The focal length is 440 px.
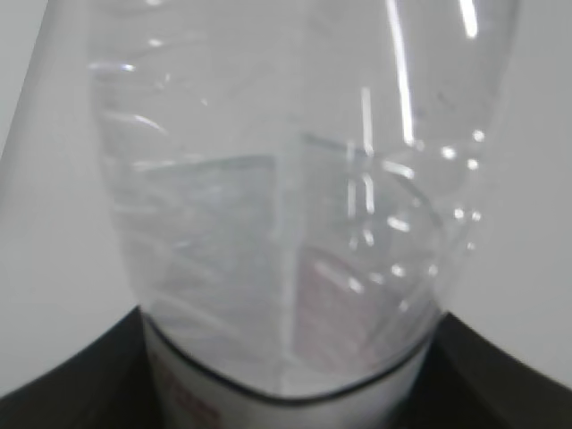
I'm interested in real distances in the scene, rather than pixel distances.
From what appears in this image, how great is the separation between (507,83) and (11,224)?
0.486 metres

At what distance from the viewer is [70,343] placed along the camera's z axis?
40.6cm

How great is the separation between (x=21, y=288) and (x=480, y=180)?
16.92 inches

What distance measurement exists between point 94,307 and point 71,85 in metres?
0.223

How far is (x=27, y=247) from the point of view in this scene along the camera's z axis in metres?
0.425

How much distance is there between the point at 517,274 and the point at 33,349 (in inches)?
16.98

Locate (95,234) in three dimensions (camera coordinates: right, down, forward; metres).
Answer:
(-0.186, 0.035, 0.427)

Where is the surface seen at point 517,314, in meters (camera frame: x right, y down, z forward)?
(0.186, 0.094, 0.359)

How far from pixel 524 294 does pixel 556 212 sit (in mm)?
76

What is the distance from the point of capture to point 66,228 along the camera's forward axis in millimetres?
429

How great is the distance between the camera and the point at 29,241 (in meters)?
0.426

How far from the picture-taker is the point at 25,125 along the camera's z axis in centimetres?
43.6

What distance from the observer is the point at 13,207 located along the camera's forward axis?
0.426 m

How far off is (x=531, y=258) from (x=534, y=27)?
225 mm

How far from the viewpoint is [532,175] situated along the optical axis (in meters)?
0.388

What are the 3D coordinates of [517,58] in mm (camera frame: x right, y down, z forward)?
(219, -134, 423)

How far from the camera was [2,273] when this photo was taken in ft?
1.382

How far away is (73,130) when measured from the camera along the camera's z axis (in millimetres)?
442
